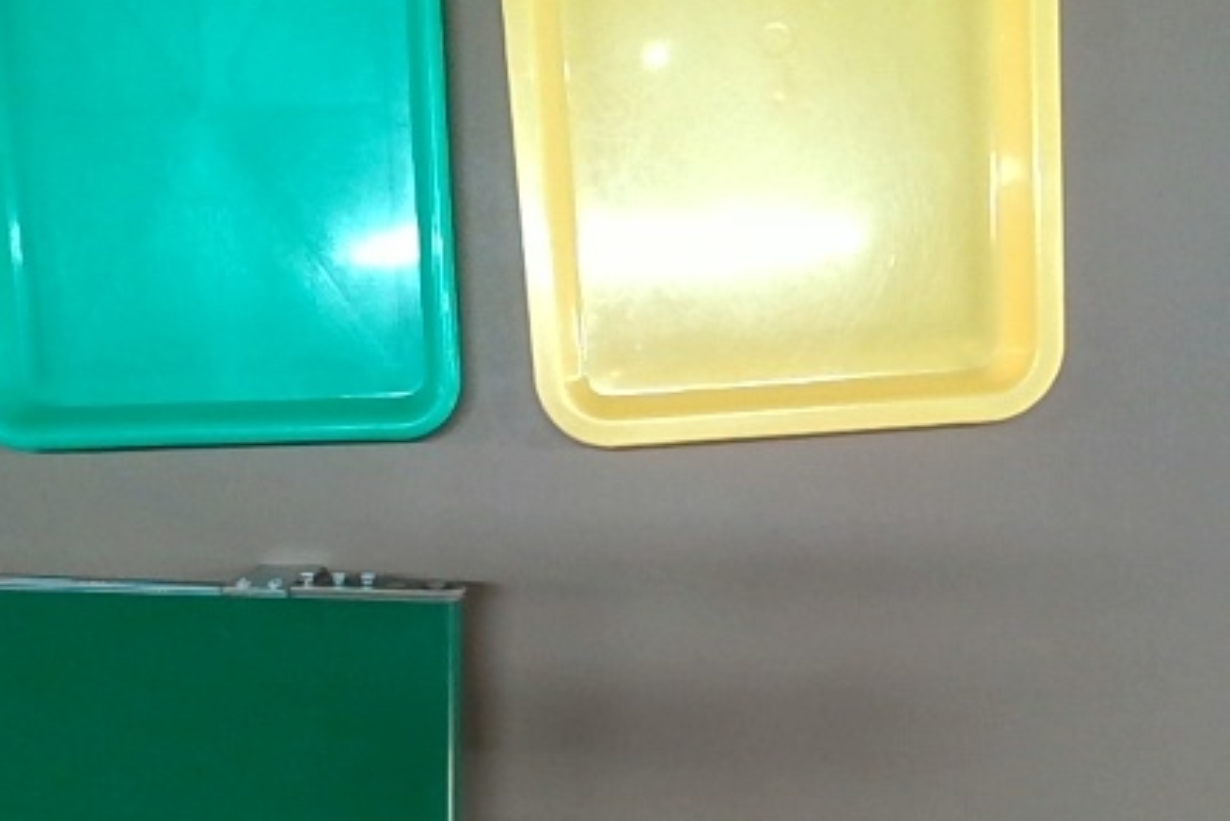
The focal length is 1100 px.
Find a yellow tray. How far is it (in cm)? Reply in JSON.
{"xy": [785, 52], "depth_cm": 54.6}
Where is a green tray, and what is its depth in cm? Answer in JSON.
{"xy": [181, 43], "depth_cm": 54.7}
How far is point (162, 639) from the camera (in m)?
0.52
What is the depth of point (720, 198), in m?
0.56
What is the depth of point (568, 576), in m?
0.58
